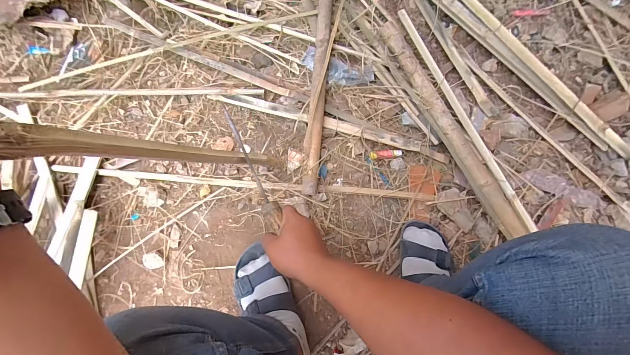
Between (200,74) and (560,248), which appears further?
(200,74)

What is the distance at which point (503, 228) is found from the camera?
58.4cm

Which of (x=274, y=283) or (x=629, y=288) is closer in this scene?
(x=629, y=288)

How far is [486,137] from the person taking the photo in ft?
2.168

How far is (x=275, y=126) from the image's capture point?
2.361 ft

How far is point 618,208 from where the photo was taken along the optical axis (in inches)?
23.92

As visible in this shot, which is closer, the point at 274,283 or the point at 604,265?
the point at 604,265

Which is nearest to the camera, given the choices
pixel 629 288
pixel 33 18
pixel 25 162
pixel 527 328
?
pixel 629 288

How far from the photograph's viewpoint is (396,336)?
267mm

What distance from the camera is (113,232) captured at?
0.660m

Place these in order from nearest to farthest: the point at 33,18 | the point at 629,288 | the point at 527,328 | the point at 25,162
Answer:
1. the point at 629,288
2. the point at 527,328
3. the point at 25,162
4. the point at 33,18

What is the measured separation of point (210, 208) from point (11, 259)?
1.703 feet

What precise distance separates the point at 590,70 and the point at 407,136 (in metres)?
0.483

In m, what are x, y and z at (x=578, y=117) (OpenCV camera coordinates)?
(0.628, -0.142, 0.683)

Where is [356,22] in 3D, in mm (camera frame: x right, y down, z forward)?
(108, -398, 735)

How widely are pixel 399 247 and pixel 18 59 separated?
1049mm

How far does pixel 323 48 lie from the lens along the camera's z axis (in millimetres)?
664

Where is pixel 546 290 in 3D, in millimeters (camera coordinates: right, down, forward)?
(199, 97, 246)

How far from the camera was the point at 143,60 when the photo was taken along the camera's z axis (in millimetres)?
732

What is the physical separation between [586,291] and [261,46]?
0.721m

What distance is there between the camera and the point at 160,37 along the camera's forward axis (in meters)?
0.715

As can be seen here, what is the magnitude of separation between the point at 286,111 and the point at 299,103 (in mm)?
41

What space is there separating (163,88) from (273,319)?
608 mm
